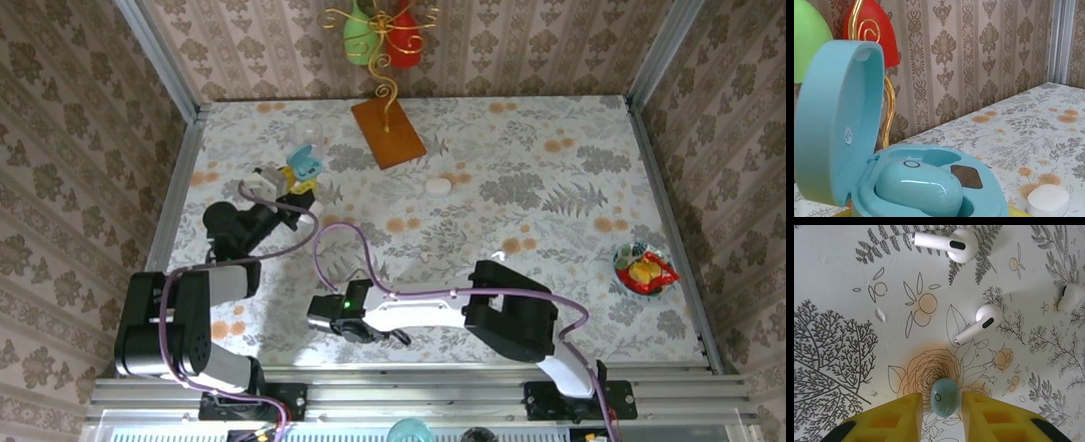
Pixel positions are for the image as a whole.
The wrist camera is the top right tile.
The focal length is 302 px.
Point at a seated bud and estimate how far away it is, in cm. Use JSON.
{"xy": [917, 188], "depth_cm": 6.7}
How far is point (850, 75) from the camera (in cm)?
8.5
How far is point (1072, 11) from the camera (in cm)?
82.0
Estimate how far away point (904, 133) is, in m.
0.615
